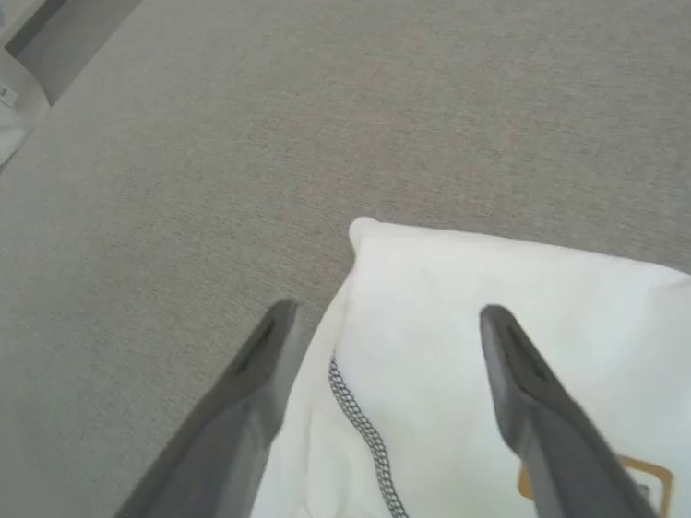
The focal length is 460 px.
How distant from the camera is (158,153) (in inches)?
13.41

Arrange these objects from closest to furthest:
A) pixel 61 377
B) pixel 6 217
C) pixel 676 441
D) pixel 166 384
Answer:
pixel 676 441, pixel 166 384, pixel 61 377, pixel 6 217

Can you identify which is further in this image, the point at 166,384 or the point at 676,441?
the point at 166,384

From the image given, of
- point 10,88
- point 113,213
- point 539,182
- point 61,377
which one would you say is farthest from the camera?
point 10,88

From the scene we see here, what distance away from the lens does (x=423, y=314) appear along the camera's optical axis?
17.9cm

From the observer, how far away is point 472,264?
0.586 ft

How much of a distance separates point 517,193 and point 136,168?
27.6cm

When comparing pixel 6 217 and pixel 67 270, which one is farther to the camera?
pixel 6 217

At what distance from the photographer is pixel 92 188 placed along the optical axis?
0.36 meters

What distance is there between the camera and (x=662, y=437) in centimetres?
13.0

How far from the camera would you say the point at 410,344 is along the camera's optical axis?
178mm

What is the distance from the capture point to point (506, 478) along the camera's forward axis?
14.6 centimetres

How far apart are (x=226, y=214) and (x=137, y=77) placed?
0.741 ft

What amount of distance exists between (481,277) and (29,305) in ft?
1.06

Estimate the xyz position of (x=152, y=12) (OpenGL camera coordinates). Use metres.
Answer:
(-0.198, 0.255, -0.480)

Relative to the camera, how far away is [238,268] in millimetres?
252

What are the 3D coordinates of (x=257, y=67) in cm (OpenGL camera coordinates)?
(-6.3, 13.9, -33.6)

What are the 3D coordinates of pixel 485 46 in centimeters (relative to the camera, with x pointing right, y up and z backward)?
(7.7, 11.7, -24.5)

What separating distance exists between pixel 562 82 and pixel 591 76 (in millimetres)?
13

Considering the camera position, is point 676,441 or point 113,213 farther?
point 113,213

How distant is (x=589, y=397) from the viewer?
0.470 ft

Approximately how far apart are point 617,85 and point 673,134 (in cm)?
3.7

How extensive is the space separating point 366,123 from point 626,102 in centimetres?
13.0
